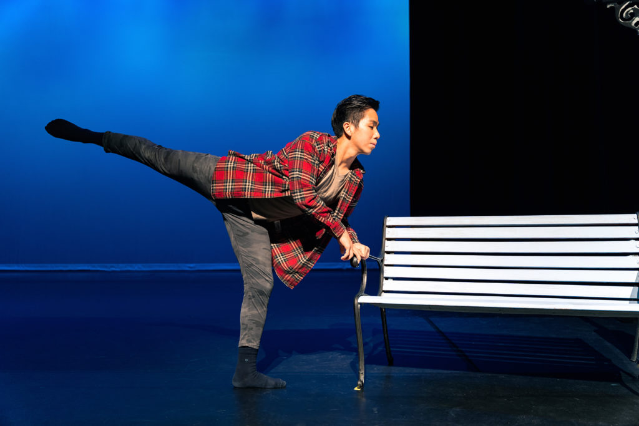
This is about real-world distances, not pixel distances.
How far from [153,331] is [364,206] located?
4692mm

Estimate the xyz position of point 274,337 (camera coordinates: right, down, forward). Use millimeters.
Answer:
(-272, 746, 3340)

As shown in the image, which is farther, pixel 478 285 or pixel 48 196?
pixel 48 196

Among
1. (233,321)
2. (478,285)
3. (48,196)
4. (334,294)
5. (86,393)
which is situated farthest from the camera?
(48,196)

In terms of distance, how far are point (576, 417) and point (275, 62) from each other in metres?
6.77

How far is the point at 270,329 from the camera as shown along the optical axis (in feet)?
11.7

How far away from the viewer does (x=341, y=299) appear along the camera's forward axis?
491 cm

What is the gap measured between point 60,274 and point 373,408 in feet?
21.2

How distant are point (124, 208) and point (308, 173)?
20.2ft

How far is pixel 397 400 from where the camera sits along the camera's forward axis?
6.77 ft

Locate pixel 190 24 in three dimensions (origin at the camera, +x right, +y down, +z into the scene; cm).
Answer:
(-183, -267, 788)

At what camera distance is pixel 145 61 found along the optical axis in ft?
25.6

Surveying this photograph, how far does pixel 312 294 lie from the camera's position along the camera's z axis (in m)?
5.31

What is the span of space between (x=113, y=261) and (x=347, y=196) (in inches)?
243

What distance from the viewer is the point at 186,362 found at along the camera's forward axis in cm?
270

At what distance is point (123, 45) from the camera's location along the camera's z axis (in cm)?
783

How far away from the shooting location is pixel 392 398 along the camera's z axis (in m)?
2.09

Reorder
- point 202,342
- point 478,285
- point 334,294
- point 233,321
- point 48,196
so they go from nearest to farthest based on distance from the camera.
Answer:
1. point 478,285
2. point 202,342
3. point 233,321
4. point 334,294
5. point 48,196

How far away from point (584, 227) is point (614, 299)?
333 mm

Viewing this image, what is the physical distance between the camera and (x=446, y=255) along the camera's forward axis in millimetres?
2738

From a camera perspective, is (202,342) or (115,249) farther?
(115,249)

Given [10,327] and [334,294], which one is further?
[334,294]

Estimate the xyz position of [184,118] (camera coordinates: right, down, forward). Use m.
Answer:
(-1.89, -1.33, 7.79)
